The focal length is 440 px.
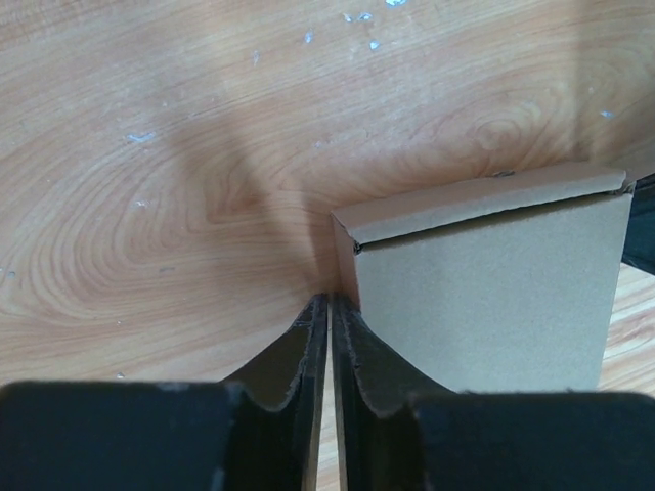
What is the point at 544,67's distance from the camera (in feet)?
0.432

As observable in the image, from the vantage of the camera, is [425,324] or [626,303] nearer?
[425,324]

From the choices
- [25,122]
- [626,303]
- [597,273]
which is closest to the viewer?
[25,122]

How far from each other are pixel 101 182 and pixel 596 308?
0.506 ft

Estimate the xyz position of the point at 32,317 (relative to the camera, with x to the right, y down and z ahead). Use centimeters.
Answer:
(-9.0, 2.2, 13.5)

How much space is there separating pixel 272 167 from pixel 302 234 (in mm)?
23

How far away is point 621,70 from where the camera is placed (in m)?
0.137

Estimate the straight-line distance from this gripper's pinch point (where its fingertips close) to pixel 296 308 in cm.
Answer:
1.2

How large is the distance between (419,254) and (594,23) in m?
0.088

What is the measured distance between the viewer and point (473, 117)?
0.134 m

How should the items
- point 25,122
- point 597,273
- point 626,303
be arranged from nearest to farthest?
point 25,122 → point 597,273 → point 626,303

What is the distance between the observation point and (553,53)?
130 mm

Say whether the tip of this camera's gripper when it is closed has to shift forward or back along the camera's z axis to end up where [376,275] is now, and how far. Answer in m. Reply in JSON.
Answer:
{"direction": "back", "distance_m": 0.030}

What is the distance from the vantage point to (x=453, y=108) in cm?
13.2

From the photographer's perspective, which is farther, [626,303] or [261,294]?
[626,303]

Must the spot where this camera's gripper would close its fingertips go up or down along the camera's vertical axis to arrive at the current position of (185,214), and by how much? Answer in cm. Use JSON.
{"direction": "up", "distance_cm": 2.8}

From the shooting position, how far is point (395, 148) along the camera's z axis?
13.4 cm

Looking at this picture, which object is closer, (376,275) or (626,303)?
(376,275)

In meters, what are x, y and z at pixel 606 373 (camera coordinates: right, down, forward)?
(0.125, 0.058, 0.194)

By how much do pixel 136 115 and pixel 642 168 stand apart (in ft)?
0.542

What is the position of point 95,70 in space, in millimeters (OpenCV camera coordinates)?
(-58, -44, 111)

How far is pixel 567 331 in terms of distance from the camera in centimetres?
14.1

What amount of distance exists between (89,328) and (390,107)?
4.54 inches

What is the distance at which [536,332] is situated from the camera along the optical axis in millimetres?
139

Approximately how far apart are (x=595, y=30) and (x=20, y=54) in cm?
15.6

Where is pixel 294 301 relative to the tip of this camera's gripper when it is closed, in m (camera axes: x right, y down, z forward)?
(-0.012, 0.000, 0.000)

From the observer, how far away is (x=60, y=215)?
0.124 m
